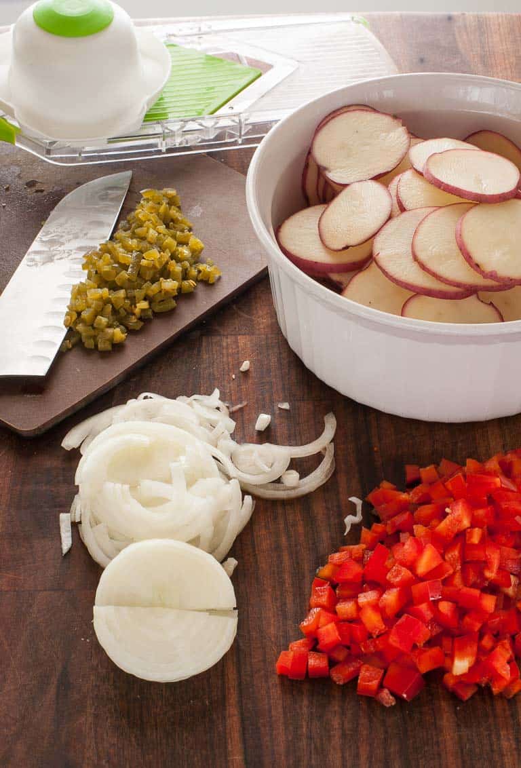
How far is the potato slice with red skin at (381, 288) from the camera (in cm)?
129.0
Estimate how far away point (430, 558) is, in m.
1.234
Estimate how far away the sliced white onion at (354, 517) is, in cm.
128.8
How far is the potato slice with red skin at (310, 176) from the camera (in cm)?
137.5
